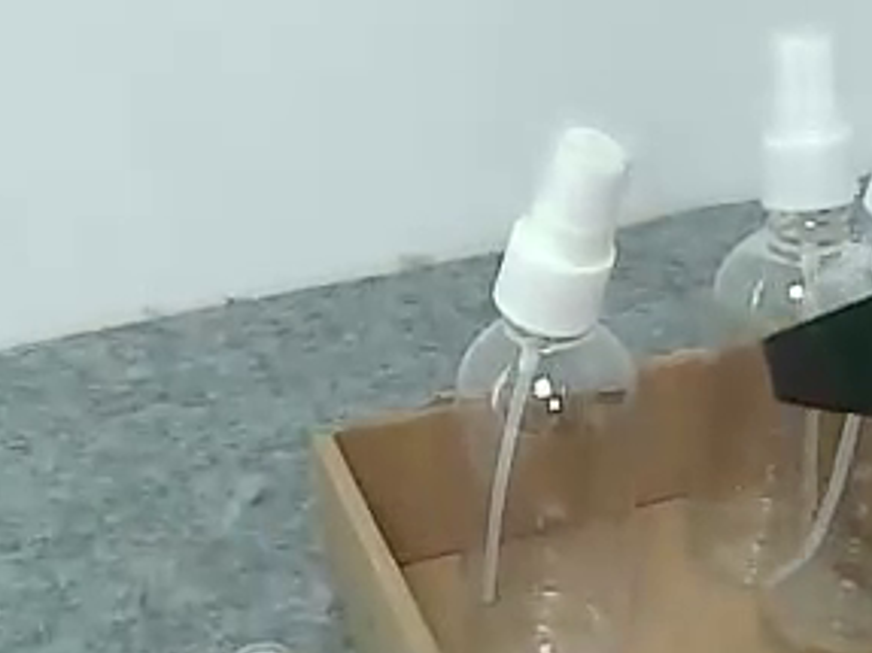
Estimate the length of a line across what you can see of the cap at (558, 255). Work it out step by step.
Real size ≈ 4.9 cm
Endpoints: (540, 331), (590, 131)
Size in the image = √((590 - 540)² + (331 - 131)²) = 206 px
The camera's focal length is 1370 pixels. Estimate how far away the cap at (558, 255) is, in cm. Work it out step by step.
Depth = focal length · real size / size in the image = 1370 · 4.9 / 206 = 32.6 cm
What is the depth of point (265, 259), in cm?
60.1
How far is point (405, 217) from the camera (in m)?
0.62
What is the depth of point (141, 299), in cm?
58.9
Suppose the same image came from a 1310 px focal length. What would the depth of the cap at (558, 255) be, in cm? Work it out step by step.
Depth = focal length · real size / size in the image = 1310 · 4.9 / 206 = 31.2 cm
